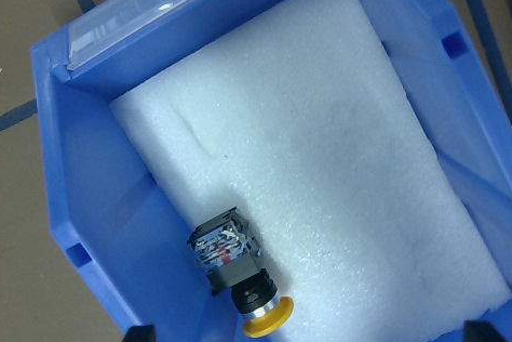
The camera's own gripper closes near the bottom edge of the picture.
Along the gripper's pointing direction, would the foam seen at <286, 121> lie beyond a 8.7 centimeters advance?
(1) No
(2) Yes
2
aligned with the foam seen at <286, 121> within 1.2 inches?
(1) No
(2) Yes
1
